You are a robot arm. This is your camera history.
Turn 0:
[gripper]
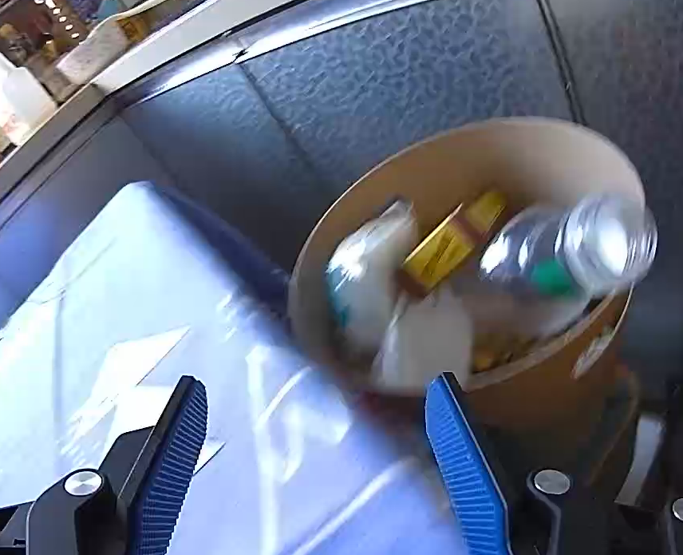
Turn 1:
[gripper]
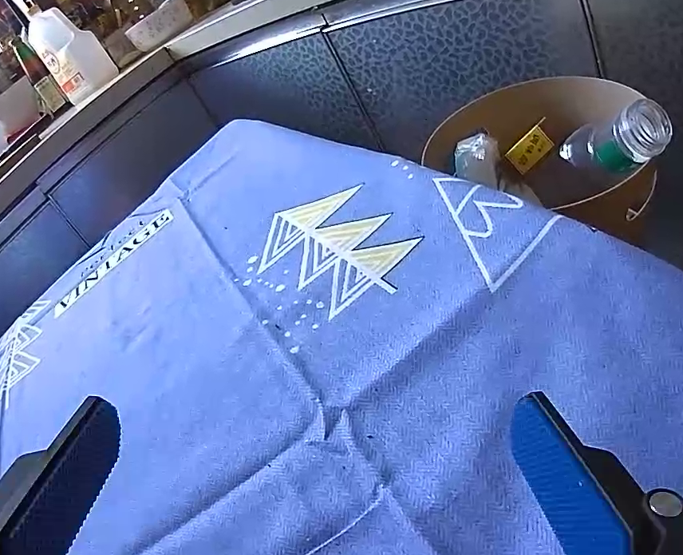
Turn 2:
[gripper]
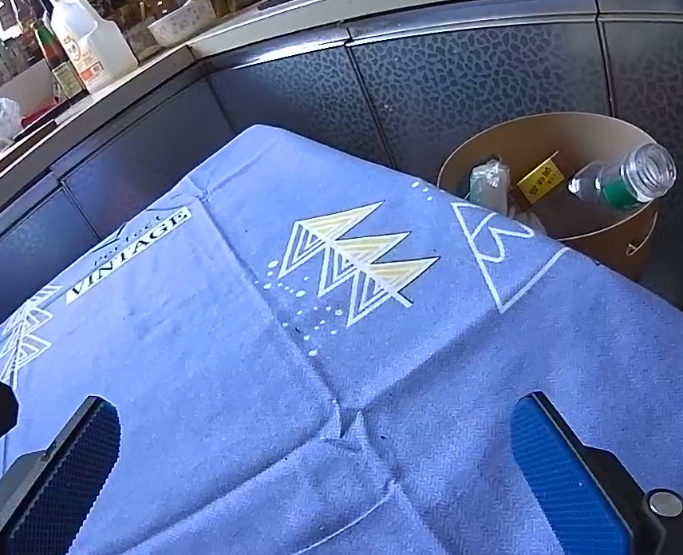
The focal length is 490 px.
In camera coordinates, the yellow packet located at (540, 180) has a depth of 15.3 inches.
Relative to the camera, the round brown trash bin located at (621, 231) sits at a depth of 12.4 inches.
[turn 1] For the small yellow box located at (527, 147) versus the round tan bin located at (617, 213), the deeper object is the small yellow box.
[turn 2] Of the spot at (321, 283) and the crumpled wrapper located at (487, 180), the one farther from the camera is the crumpled wrapper located at (487, 180).
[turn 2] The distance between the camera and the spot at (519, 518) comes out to 7.2 inches.
